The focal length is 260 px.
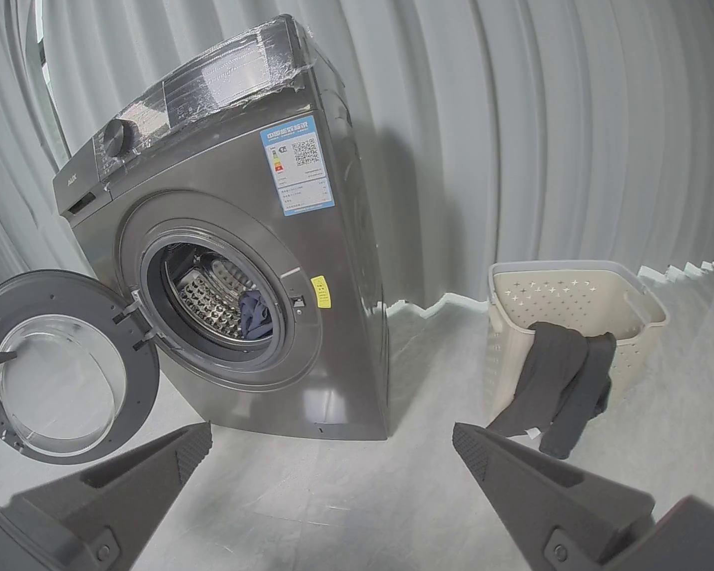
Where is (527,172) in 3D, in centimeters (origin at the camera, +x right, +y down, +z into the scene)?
(57.5, -37.6, 75.7)

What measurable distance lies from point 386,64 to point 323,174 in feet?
2.079

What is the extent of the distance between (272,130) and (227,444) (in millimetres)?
828

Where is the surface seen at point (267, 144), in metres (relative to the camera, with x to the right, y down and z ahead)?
(-0.102, -0.169, 0.275)

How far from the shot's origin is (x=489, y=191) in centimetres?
78.8

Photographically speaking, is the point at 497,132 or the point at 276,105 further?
the point at 497,132

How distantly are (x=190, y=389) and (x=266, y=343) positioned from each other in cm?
31.1

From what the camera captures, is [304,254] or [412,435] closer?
[304,254]

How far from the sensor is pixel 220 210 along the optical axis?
331mm

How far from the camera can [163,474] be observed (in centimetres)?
5.5

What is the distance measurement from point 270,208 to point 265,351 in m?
0.286

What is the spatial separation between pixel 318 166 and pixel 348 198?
0.065 metres

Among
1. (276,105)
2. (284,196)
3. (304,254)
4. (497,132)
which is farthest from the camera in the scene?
(497,132)

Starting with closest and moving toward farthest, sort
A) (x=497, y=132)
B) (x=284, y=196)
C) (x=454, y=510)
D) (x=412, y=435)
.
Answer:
(x=284, y=196) < (x=454, y=510) < (x=412, y=435) < (x=497, y=132)

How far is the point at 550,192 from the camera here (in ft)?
2.657

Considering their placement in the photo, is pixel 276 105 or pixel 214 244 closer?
pixel 276 105

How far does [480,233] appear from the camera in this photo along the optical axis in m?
0.886

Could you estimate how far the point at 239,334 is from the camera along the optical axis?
65.5cm

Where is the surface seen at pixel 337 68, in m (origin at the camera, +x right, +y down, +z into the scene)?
(-0.042, -0.654, 0.645)

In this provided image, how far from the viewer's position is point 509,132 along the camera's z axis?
2.389ft

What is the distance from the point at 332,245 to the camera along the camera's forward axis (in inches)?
13.37

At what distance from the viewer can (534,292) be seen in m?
0.611

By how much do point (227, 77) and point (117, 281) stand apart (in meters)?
0.478
